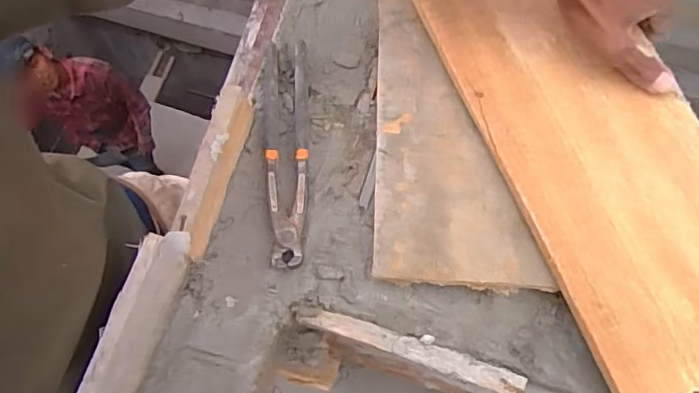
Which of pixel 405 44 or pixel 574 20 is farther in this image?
pixel 405 44

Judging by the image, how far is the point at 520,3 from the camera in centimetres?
51.3

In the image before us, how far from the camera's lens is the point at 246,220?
1.657 ft

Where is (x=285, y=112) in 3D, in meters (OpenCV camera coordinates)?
(-0.061, -0.080, 0.532)

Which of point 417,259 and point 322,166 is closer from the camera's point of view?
point 417,259

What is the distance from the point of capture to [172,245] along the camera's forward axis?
0.417m

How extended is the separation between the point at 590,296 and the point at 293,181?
0.269 meters

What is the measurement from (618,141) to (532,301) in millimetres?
154

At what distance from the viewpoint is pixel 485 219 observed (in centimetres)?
47.8

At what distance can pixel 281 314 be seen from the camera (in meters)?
0.487

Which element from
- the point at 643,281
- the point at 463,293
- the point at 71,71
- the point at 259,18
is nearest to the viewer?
the point at 643,281

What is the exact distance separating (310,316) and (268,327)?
3.7 centimetres

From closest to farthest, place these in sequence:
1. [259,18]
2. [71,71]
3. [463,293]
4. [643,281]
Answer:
[643,281], [463,293], [259,18], [71,71]

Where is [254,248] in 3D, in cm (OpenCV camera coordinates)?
(-8.5, 4.7, 49.9)

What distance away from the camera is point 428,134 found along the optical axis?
0.498m

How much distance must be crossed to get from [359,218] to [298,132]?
101 mm

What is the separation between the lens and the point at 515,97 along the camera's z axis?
0.491 meters

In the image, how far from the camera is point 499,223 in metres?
0.476

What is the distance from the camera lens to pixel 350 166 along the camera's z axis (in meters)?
0.523

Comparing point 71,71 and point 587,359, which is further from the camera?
point 71,71

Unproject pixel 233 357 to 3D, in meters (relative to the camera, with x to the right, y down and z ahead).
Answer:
(-0.097, 0.136, 0.469)

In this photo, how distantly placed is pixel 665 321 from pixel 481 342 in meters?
0.140

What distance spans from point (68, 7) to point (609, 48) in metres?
0.393
